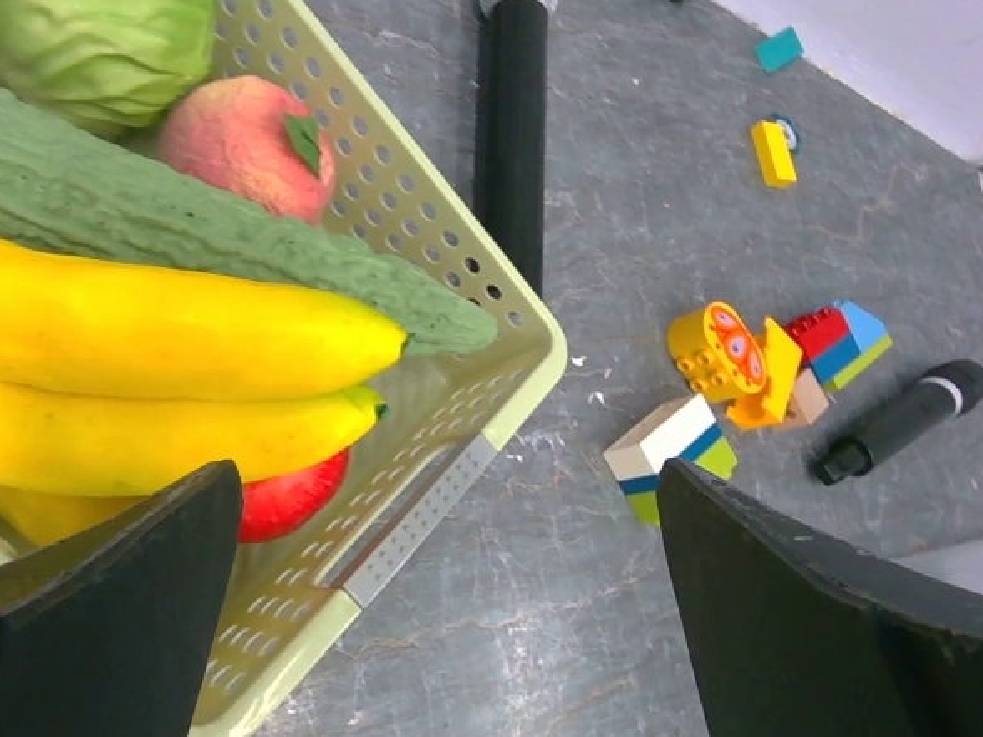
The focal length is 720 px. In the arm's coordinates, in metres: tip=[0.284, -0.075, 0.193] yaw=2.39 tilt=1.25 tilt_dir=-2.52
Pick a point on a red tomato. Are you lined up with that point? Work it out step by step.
Red tomato: at (300, 497)
Spot straight below the gripper: (276, 534)
Offset right in the image ~ 0.005 m
Offset up in the image ~ 0.012 m
Image right, in the arm's axes = (cos(yaw), sin(yaw)) = (cos(2.39), sin(2.39)) = (-0.731, 0.683)
Image up, in the arm's axes = (-sin(yaw), cos(yaw)) = (-0.683, -0.731)
Move = offset right * image right + offset up * image up = 0.005 * (-0.731, 0.683) + 0.012 * (-0.683, -0.731) = (-0.012, -0.005) m
New position = tip + move = (0.284, -0.075) + (-0.012, -0.005) = (0.272, -0.080) m
Distance to move = sqrt((-0.012)**2 + (-0.005)**2) = 0.013 m
Lined up (within 0.02 m)? 0.013 < 0.02, so yes
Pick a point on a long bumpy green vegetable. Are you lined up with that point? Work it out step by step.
Long bumpy green vegetable: at (72, 182)
Spot straight below the gripper: (276, 534)
Offset right in the image ~ -0.078 m
Offset up in the image ~ 0.093 m
Image right, in the arm's axes = (cos(yaw), sin(yaw)) = (cos(2.39), sin(2.39)) = (-0.731, 0.683)
Image up, in the arm's axes = (-sin(yaw), cos(yaw)) = (-0.683, -0.731)
Move = offset right * image right + offset up * image up = -0.078 * (-0.731, 0.683) + 0.093 * (-0.683, -0.731) = (-0.007, -0.121) m
New position = tip + move = (0.284, -0.075) + (-0.007, -0.121) = (0.277, -0.196) m
Distance to move = sqrt((-0.007)**2 + (-0.121)**2) = 0.121 m
Lined up (within 0.02 m)? 0.121 >= 0.02, so no
